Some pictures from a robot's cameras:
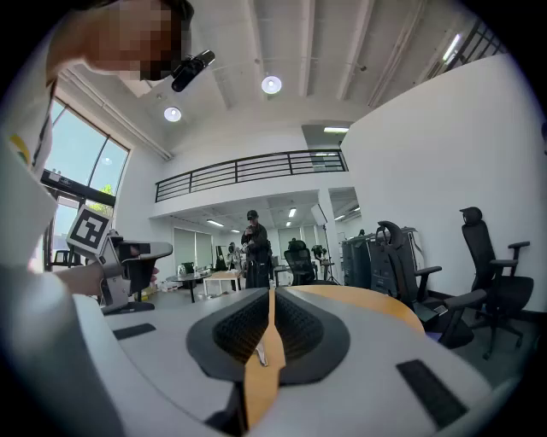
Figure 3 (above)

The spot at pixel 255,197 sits 10.4 feet from the camera.
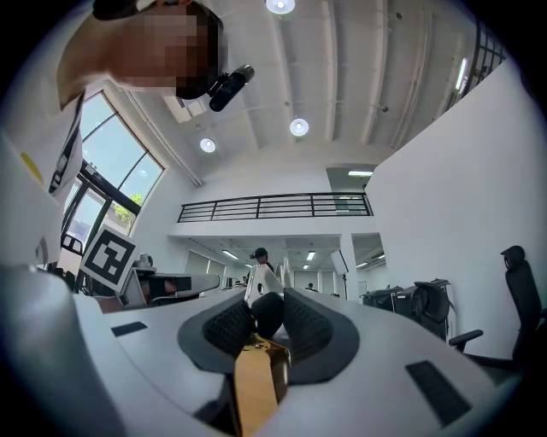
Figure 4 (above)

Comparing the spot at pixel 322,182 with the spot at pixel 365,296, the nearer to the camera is the spot at pixel 365,296.
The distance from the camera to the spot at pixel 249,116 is 11.9 feet.
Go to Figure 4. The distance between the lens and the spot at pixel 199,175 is 16.0 feet.
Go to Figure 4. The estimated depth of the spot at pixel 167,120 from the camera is 10.2 feet.
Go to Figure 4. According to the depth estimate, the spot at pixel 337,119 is 12.6 feet from the camera.
